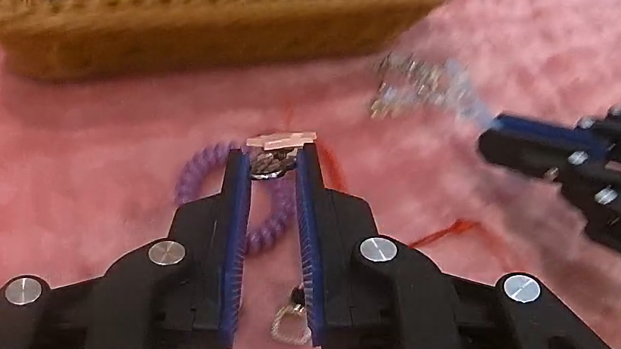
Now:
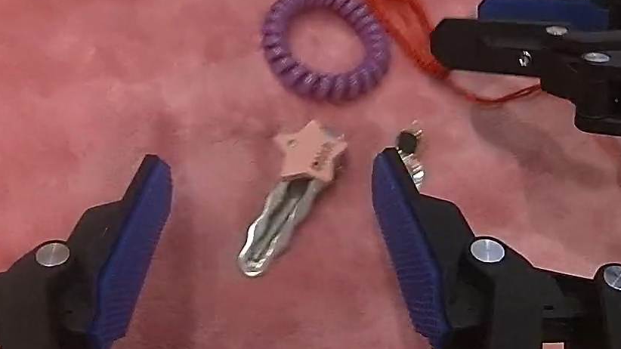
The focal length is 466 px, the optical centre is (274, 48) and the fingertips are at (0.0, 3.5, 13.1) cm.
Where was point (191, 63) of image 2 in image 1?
[110, 220]
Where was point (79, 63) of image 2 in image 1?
[17, 213]
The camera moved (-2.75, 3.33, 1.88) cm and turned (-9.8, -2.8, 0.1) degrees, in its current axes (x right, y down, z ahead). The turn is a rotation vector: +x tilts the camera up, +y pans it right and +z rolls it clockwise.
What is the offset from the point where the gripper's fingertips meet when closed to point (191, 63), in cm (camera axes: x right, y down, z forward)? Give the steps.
Match in image 1: (110, 220)
Lens distortion: too large to triangulate
Depth: about 16.5 cm
Right of the camera = (x - centre x) * depth / focal length = (191 - 274) * 16.5 / 466 = -2.9 cm
Down from the camera = (y - centre y) * depth / focal length = (63 - 48) * 16.5 / 466 = 0.5 cm
From the fingertips = (right, down, depth) - fingertips = (-2.9, 0.5, 16.5) - (0.0, 3.5, 13.1) = (-2.9, -3.0, 3.4) cm
If I closed now, would that point be between the fingertips? no
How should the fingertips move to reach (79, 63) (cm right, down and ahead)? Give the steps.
Match in image 1: (17, 213)
Lens distortion: too large to triangulate
Depth: about 15.5 cm
Right of the camera: about -6.9 cm
Down from the camera: about 0.6 cm
From the fingertips = (right, down, depth) - fingertips = (-6.9, 0.6, 15.5) - (0.0, 3.5, 13.1) = (-6.9, -2.9, 2.4) cm
If I closed now, would that point be between the fingertips? no
